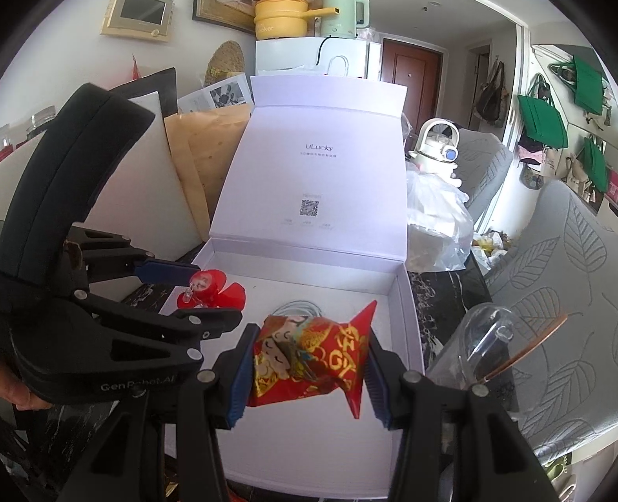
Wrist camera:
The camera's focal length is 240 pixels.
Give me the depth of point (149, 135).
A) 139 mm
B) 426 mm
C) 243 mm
C) 243 mm
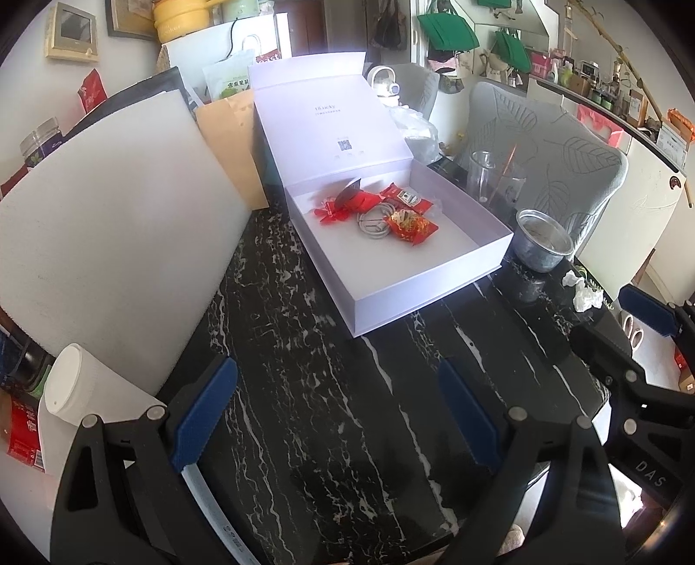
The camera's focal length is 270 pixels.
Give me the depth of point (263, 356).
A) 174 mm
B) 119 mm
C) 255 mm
C) 255 mm
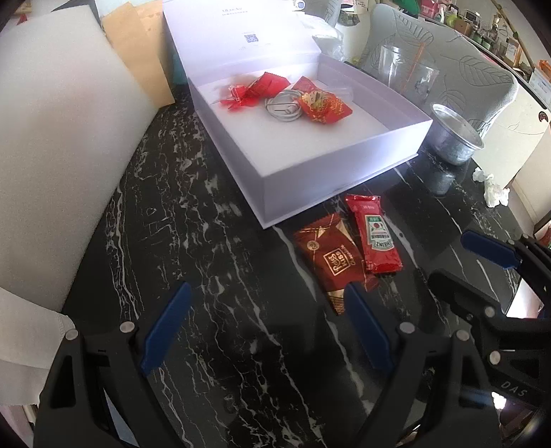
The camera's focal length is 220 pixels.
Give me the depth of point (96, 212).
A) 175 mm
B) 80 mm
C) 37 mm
A) 175 mm
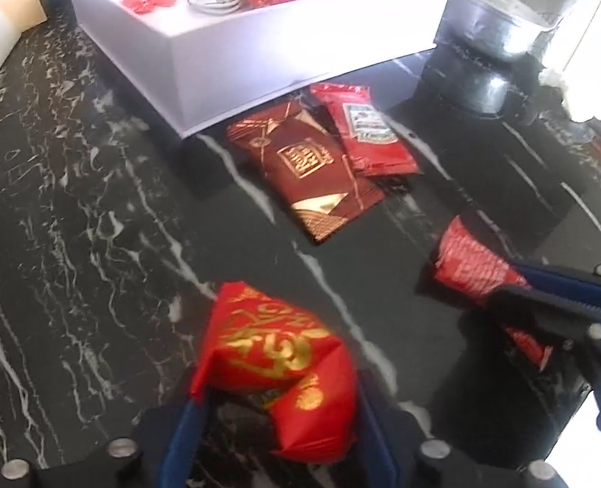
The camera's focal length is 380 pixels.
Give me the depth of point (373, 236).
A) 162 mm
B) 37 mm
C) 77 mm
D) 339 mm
A) 162 mm
